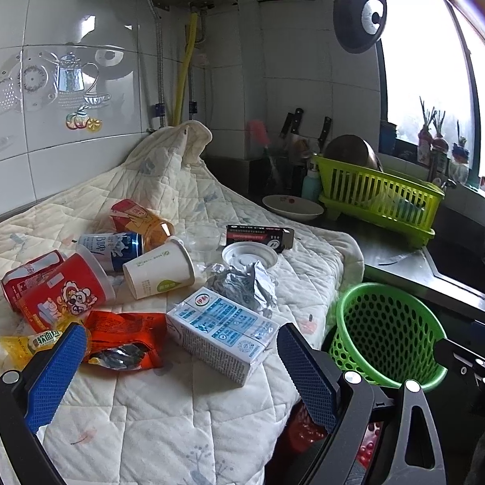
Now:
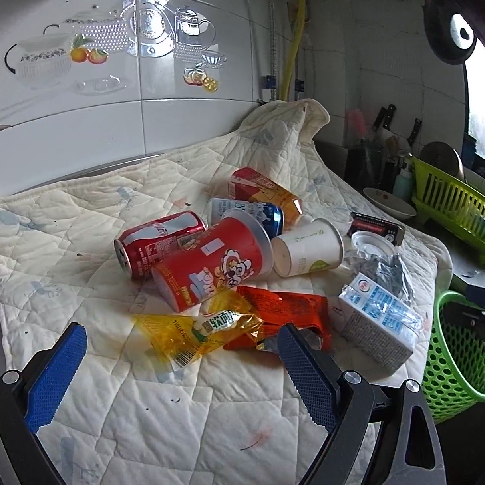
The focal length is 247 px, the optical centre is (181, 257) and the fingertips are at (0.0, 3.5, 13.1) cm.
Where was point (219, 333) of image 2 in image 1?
[44, 348]
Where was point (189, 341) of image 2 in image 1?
[28, 355]
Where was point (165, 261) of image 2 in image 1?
[24, 295]
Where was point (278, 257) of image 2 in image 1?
[129, 282]
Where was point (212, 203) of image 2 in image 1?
[78, 240]
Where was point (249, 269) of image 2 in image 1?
[89, 296]
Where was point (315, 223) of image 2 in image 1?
[165, 245]
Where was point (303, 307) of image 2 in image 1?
[138, 325]
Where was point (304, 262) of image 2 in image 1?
[147, 284]
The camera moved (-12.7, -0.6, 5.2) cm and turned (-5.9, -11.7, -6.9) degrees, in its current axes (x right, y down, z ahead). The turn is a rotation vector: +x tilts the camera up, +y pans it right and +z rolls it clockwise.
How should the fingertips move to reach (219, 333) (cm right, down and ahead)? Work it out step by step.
In image 1: (44, 348)
Lens distortion: too large to triangulate
Depth by eye ≈ 18.2 cm
Right of the camera ≈ 2.9 cm
Down from the camera ≈ 5.9 cm
Offset = (right, down, depth) - fingertips = (2.9, 5.9, 18.2) - (0.0, 3.5, 13.1) = (2.9, 2.4, 5.1) cm
Would the fingertips close on that exact spot? no
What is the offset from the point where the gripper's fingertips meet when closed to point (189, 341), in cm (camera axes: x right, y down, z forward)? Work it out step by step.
In image 1: (28, 355)
Lens distortion: too large to triangulate
Depth by eye ≈ 18.6 cm
Right of the camera ≈ 0.6 cm
Down from the camera ≈ 6.6 cm
Offset = (right, down, depth) - fingertips = (0.6, 6.6, 18.6) - (0.0, 3.5, 13.1) = (0.6, 3.1, 5.5) cm
Would the fingertips close on that exact spot? no
